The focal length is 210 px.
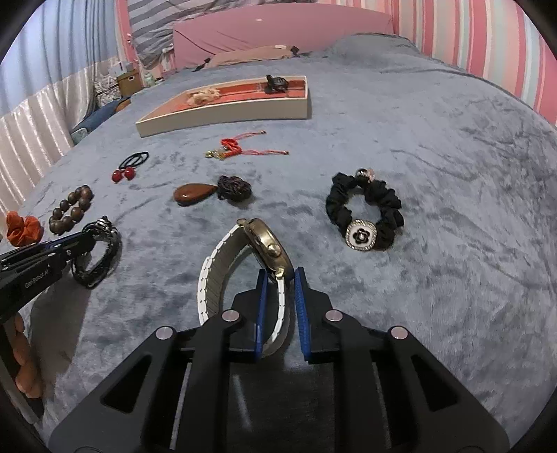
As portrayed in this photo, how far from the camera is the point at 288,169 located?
20.7 centimetres

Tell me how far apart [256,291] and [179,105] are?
0.555m

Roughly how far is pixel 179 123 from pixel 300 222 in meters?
0.303

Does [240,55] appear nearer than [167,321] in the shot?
No

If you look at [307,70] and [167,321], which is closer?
[167,321]

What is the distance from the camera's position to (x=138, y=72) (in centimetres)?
146.6

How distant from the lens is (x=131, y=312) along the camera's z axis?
11.2cm

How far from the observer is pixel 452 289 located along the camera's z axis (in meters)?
0.110

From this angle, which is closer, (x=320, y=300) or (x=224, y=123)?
(x=320, y=300)

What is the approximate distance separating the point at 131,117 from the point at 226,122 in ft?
1.567

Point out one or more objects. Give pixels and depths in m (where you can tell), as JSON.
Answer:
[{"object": "bracelet", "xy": [106, 259]}, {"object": "gold-cased watch", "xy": [268, 244], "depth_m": 0.111}, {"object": "black scrunchie", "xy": [366, 213], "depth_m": 0.163}]

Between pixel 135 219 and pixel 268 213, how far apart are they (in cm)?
12.8

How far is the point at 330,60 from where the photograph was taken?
40.80 inches

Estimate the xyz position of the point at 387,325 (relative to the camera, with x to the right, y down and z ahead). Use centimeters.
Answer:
(6.4, 6.1, 10.3)

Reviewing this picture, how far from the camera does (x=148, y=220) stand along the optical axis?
16.9 centimetres

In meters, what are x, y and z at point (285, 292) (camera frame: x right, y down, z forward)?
(0.003, 0.034, 0.100)

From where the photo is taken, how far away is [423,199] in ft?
0.551

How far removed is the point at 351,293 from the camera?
0.121m
